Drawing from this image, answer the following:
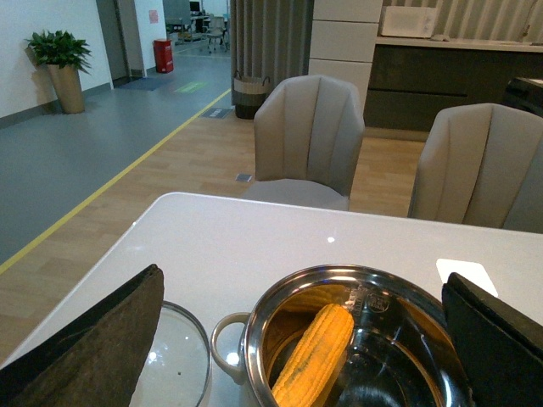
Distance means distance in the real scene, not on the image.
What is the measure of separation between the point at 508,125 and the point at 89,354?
134.5cm

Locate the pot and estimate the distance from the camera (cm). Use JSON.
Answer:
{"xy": [259, 326], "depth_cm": 35.4}

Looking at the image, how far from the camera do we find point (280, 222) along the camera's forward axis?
0.780 metres

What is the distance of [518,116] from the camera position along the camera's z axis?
1.084 metres

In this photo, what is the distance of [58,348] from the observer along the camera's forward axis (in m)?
0.065

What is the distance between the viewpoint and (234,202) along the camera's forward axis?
0.857 m

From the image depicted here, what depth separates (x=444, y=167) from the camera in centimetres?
112.1

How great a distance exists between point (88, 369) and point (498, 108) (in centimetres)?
136.9

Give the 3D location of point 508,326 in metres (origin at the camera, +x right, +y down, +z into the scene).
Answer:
(0.054, 0.027, 0.076)

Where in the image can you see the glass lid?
(180, 360)

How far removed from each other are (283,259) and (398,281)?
0.298 metres

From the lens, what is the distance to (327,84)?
4.787ft

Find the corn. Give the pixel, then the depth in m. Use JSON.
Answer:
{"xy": [316, 354], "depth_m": 0.368}

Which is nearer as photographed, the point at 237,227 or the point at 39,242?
the point at 237,227

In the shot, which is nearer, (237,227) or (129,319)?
(129,319)

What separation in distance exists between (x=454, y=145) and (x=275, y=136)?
0.722 m

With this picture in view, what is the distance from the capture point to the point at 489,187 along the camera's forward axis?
1154 millimetres

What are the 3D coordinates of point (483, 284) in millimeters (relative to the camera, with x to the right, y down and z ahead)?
(394, 141, 623)

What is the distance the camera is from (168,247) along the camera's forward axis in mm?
696

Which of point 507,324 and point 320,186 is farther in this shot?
point 320,186
